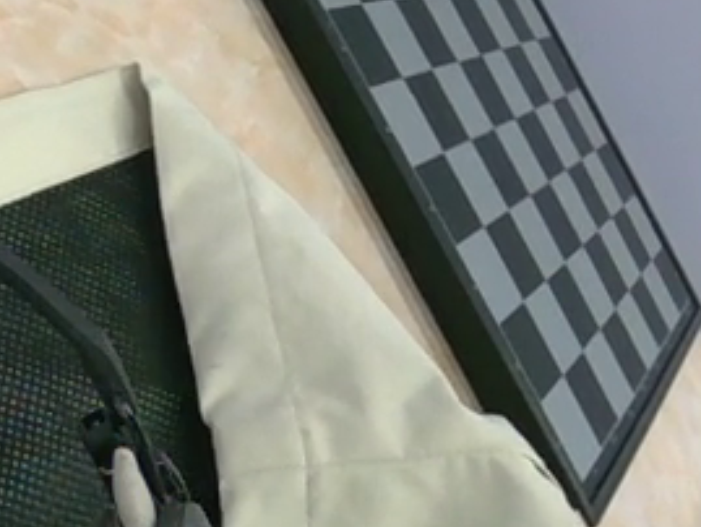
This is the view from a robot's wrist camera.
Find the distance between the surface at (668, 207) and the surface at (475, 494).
56.5 centimetres
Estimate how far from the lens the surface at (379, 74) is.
47.5 centimetres
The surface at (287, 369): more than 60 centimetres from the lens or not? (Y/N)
N
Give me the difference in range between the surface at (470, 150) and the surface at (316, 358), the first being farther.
19.3 centimetres
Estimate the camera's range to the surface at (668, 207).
86.0 centimetres
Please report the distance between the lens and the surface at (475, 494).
33.6 centimetres
